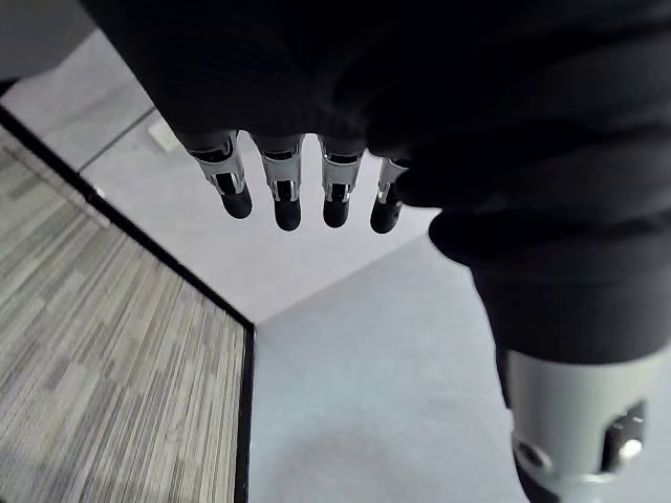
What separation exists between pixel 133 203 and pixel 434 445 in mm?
1082

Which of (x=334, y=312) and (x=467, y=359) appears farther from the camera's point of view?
(x=334, y=312)

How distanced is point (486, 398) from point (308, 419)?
509 millimetres

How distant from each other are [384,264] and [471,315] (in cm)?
40.8

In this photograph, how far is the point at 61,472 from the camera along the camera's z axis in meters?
0.554

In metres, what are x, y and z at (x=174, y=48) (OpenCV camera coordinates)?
(-0.038, -0.049, 0.072)

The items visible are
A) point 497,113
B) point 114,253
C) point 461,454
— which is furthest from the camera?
point 114,253

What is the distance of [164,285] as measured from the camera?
1.002m

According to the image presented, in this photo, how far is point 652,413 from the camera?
56.7 cm

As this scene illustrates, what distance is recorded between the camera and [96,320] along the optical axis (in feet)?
2.482

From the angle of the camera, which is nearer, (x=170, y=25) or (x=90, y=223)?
(x=170, y=25)

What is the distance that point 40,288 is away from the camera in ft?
2.239

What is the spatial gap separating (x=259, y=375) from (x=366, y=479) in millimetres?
563

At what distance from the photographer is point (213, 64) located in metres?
0.076

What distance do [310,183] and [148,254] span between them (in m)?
0.568

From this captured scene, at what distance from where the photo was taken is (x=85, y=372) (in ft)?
2.222

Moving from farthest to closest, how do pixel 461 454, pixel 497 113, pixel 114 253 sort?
pixel 114 253 > pixel 461 454 > pixel 497 113

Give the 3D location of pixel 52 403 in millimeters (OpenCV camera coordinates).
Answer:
(-554, 269, 598)

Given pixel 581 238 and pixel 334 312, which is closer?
pixel 581 238

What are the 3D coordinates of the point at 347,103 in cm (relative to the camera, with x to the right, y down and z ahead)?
(0.1, -4.0, 8.0)

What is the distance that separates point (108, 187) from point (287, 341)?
76.5 cm

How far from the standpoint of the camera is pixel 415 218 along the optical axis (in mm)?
1161

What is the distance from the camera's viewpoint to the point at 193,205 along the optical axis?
1.016 metres
